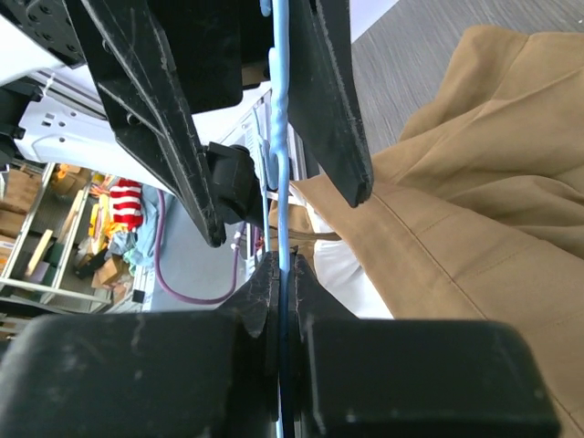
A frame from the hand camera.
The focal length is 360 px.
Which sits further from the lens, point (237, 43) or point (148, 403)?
point (237, 43)
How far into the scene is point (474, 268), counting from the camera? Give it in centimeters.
~20.4 centimetres
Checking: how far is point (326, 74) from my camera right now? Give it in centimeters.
~12.1 centimetres
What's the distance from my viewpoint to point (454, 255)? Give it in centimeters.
~21.0 centimetres
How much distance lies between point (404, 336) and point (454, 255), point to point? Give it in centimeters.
~19.7 centimetres
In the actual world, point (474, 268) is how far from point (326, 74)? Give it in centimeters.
~14.8 centimetres
